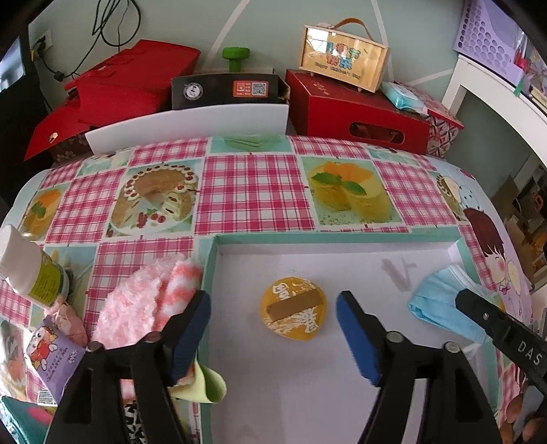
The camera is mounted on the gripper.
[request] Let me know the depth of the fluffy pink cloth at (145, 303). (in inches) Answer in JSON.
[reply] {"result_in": 4.9}
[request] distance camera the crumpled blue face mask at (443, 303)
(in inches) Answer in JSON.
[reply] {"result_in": 5.8}
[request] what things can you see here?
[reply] there's a pale bin with a round packet and a crumpled cloth-like item in it, a pile of mixed bits on the left, and several boxes at the back, all on a patterned tablecloth.
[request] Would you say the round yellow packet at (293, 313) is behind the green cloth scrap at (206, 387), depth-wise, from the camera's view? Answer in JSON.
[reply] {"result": true}
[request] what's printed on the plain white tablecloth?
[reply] it isn't plain white, it has red checks and fruit pictures
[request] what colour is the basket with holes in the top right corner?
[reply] light purple
